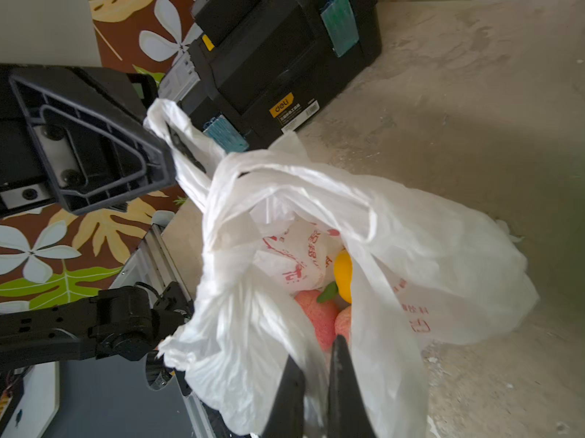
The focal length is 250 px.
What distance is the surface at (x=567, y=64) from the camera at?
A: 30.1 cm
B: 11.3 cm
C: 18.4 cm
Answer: A
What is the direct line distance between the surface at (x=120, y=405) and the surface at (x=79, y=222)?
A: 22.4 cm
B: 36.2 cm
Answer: B
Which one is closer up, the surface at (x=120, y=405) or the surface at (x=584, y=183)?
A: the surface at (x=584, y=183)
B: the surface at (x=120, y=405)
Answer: A
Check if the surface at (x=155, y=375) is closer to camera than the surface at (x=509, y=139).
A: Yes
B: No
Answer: B
